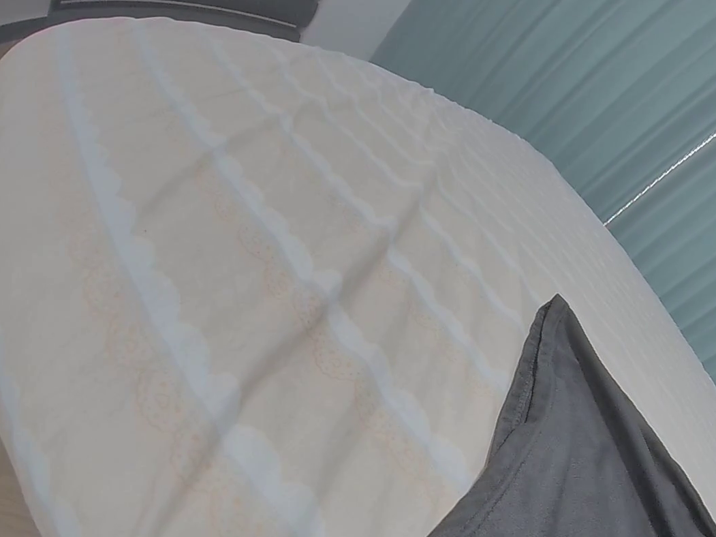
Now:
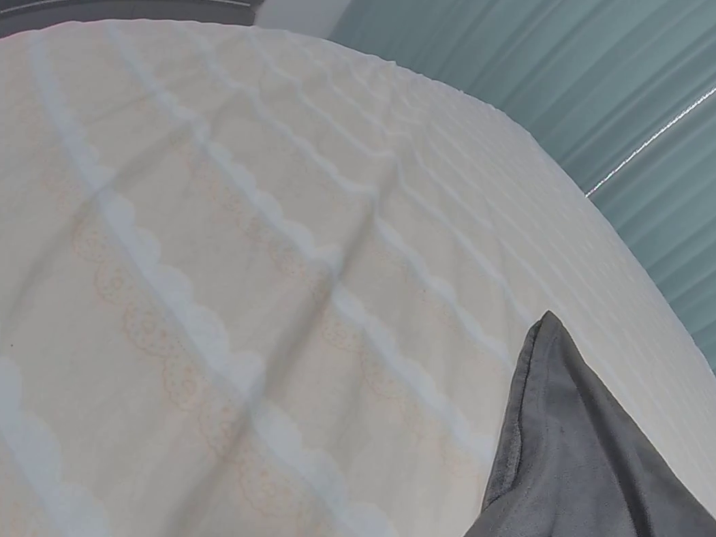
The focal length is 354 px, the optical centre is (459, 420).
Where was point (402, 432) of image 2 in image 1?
[436, 352]
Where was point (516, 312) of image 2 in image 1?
[530, 296]
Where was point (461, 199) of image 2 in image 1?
[488, 206]
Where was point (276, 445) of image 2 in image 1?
[343, 334]
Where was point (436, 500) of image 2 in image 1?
[459, 405]
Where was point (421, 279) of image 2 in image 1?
[454, 255]
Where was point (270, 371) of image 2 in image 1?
[343, 287]
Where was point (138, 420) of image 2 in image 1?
[245, 295]
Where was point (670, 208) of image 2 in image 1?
[683, 238]
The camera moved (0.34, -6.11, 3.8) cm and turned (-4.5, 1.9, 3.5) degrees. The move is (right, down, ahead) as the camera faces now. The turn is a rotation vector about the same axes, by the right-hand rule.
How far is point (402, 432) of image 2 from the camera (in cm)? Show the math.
Same point in image 1: (436, 352)
Lens distortion: small
With the camera's turn undone = (436, 352) rotated by (4.5, -1.9, -3.5) degrees = (419, 324)
Shift in y = 324 - 432 = -108 px
Pixels from centre = 324 - 420 = -96 px
Depth = (focal length * move down - pixels from centre * move ahead) / shift = (354 * (-6.11) - (-96) * 3.8) / (-108) = (-2162.94 - (-364.8)) / (-108) = -1798.14 / (-108) = 16.6 cm
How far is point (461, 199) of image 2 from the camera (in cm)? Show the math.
Same point in image 1: (488, 206)
Lens distortion: too large to triangulate
Estimated depth ~ 32.6 cm
